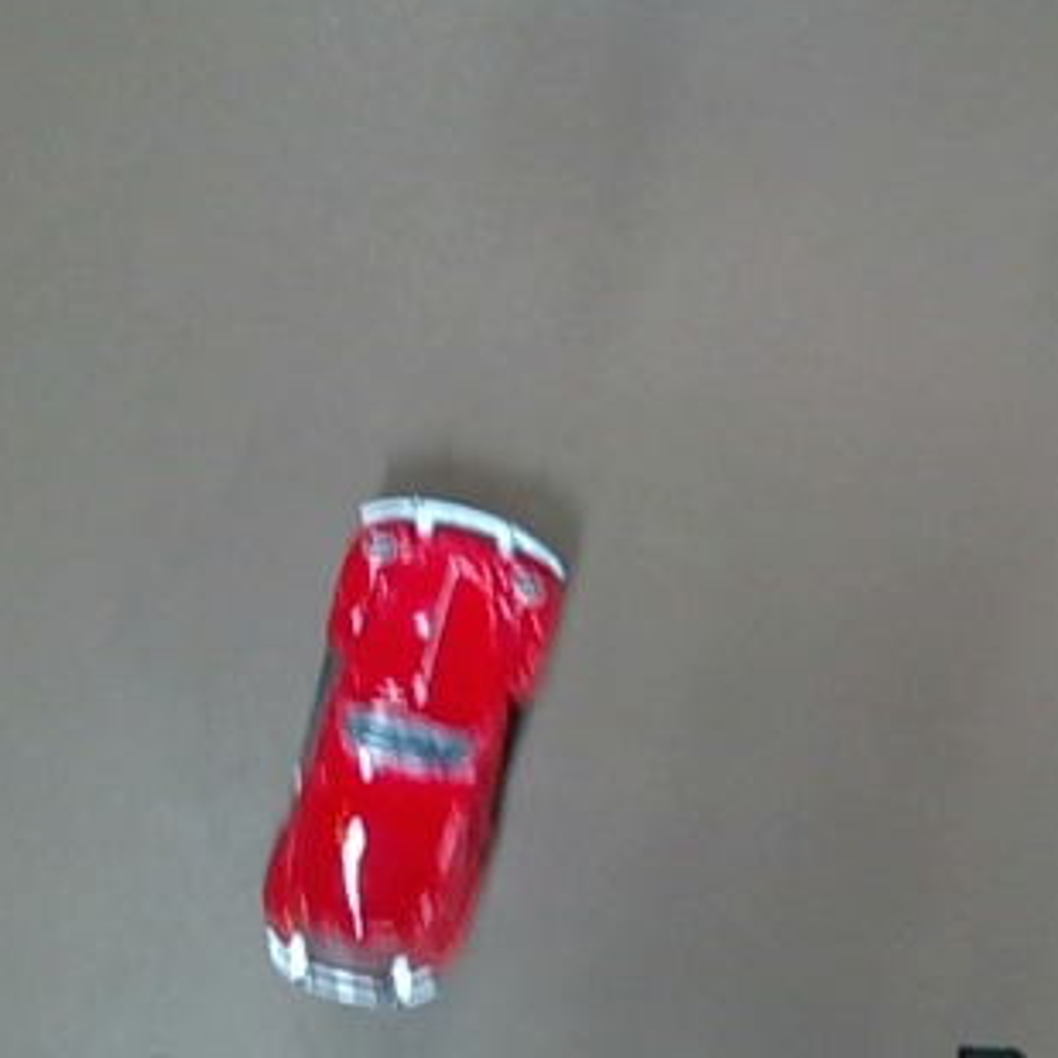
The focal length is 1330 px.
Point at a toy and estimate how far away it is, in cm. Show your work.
Position in the image: (443, 624)
Opposite edges: (310, 731), (503, 779)
Size in the image = sqrt((503 - 310)^2 + (779 - 731)^2) = 199 px
Physical size: about 4.0 cm
Depth = focal length * physical size / size in the image = 1330 * 4.0 / 199 = 26.7 cm
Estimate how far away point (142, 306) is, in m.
0.26
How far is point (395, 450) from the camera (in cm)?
26.8
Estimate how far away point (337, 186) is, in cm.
25.2
